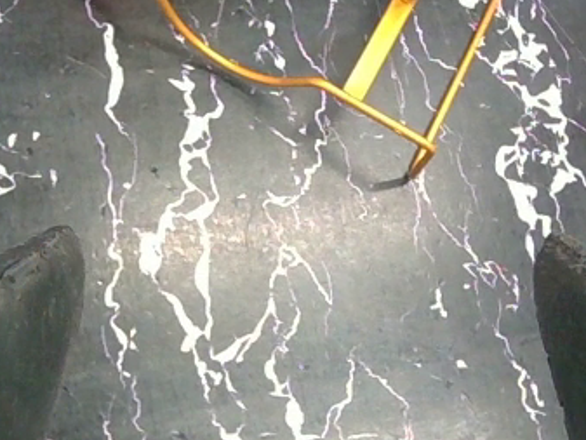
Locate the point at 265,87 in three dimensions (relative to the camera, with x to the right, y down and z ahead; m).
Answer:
(-0.015, -0.076, 0.424)

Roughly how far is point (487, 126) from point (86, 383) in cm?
26.9

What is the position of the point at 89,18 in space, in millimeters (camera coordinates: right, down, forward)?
(-112, -111, 409)

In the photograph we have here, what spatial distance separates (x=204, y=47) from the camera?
16.19 inches

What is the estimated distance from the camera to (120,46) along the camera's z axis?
1.346ft

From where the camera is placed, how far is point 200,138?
41.1 centimetres

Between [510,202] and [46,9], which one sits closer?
[46,9]

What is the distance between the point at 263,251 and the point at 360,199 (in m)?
0.06

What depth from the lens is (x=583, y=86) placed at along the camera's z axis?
473mm

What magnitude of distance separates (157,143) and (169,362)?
0.11 meters

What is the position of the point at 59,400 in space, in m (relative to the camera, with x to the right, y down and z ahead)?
(-0.111, 0.086, 0.372)

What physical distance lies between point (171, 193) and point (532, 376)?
0.23m

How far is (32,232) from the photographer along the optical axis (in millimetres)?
383

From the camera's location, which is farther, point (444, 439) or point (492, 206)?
point (492, 206)

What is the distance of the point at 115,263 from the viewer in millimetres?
389

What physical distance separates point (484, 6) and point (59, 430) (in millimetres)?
346

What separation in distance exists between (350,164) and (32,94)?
0.18 m

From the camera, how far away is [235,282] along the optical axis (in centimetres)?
40.1

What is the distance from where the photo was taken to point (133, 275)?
0.39 meters

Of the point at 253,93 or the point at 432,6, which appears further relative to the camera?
the point at 432,6

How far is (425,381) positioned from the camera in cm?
41.4
